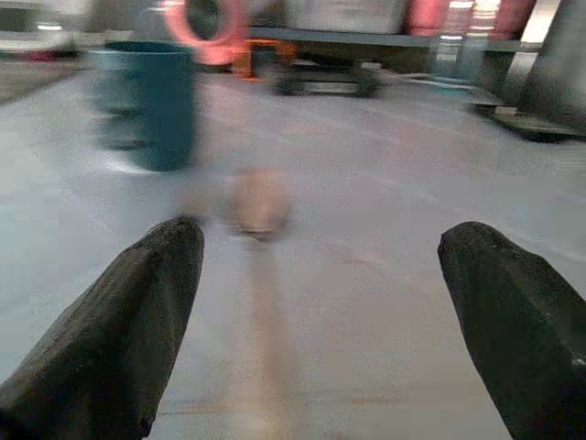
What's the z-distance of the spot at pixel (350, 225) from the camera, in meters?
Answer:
0.241 m.
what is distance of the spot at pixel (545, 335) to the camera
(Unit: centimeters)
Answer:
6.2 cm.
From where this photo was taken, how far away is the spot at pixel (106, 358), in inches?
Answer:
2.2 in.
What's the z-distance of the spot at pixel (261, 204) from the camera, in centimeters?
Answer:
22.9 cm.
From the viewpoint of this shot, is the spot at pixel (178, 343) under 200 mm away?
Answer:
Yes.
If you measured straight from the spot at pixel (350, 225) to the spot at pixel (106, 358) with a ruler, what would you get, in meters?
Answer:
0.197 m.
